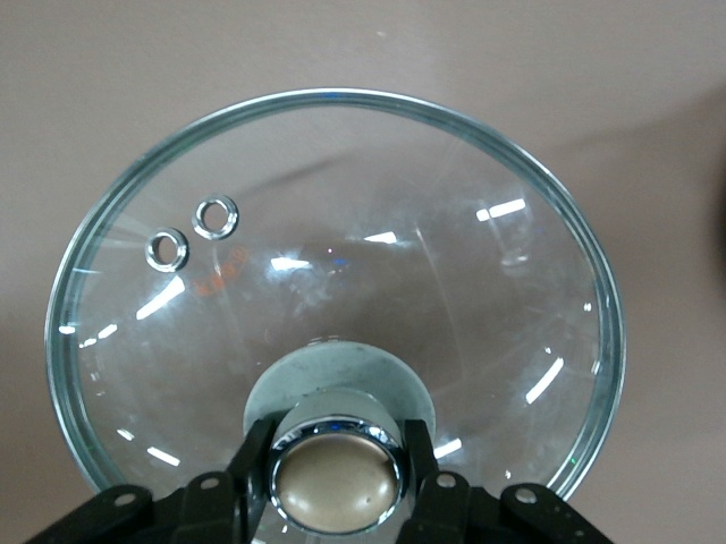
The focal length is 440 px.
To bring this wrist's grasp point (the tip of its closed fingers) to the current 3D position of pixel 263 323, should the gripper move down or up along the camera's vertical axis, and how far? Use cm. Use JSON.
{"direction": "up", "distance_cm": 3.6}

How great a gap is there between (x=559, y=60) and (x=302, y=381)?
260 mm

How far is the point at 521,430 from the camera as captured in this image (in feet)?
0.74

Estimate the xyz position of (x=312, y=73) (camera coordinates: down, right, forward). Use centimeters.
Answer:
(-12.7, -3.4, 27.2)

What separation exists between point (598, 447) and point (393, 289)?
0.430 feet

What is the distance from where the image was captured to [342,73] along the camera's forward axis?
0.896 ft

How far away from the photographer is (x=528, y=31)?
10.77 inches

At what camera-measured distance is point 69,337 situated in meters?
0.17

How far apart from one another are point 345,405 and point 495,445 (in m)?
0.12

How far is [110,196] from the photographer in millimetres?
167

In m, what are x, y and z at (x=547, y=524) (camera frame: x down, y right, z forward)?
(0.055, 0.040, 0.096)

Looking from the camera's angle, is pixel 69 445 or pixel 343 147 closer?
pixel 69 445

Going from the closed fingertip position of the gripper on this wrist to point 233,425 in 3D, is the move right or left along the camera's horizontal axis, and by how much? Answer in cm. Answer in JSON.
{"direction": "left", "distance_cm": 6.1}

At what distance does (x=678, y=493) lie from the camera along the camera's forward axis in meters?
0.36

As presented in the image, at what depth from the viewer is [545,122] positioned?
28.7 centimetres

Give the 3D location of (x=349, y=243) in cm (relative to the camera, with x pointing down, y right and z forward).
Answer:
(-2.0, -1.0, 25.6)

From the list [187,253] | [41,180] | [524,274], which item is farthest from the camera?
[41,180]

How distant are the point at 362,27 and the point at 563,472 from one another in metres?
0.27

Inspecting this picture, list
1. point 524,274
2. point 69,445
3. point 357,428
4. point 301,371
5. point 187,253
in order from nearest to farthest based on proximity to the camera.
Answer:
1. point 357,428
2. point 301,371
3. point 69,445
4. point 187,253
5. point 524,274

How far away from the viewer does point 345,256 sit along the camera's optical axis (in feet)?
0.84

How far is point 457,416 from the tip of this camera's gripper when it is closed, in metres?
0.11

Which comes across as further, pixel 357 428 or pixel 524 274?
pixel 524 274

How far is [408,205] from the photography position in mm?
258

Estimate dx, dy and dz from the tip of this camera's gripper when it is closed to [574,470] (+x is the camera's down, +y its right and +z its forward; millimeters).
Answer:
(24, 102, 29)

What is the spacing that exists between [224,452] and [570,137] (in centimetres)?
28.5

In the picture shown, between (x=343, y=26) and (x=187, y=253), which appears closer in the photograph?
(x=187, y=253)

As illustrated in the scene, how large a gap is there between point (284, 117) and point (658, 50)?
243 mm
